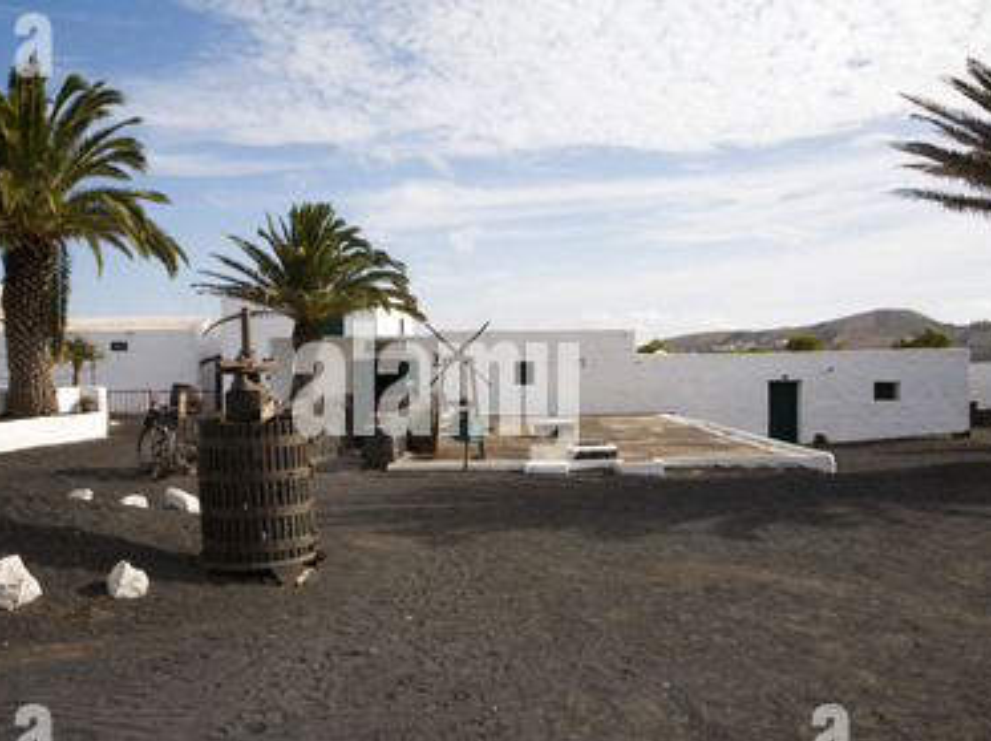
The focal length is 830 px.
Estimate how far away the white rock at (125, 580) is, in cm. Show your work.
Edges: (106, 580), (149, 580)
Real size: about 32.3 cm
Size in the image = 149 - 106 = 43 px
Depth = focal length * real size / size in the image = 830 * 32.3 / 43 = 623.5 cm
